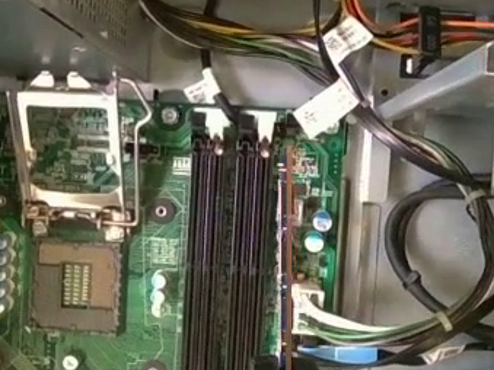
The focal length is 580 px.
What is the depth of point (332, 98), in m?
0.230
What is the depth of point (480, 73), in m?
0.125
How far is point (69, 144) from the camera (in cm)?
26.4
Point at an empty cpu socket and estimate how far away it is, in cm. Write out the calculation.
Location: (76, 277)
Endpoints: (74, 330), (80, 243)
Size in the image = √((80 - 74)² + (330 - 243)²) = 87 px
Real size ≈ 4.1 cm
Distance = focal length · real size / size in the image = 580 · 4.1 / 87 = 27.3 cm
